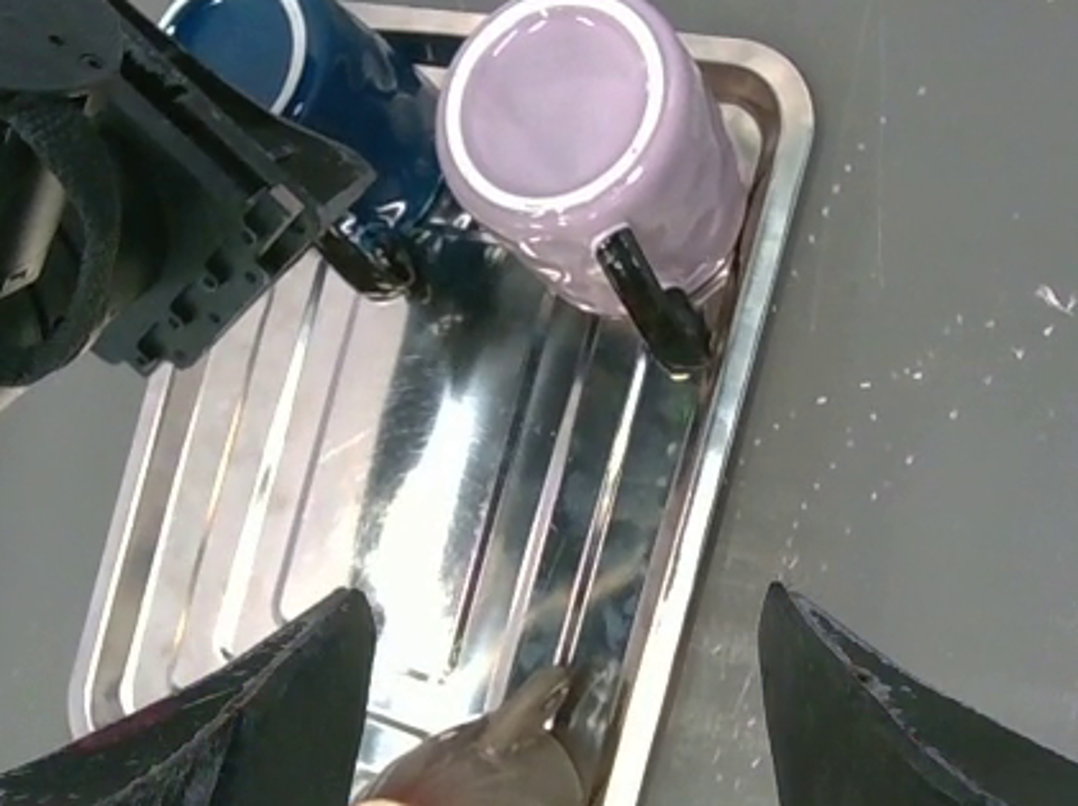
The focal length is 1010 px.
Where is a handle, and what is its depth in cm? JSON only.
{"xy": [669, 321], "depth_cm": 32.1}
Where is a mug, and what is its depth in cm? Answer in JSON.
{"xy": [582, 136], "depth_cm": 29.9}
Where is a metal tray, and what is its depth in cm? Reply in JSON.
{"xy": [474, 454], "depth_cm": 39.7}
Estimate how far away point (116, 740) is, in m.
0.089
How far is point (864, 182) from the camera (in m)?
0.356
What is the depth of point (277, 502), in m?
0.425
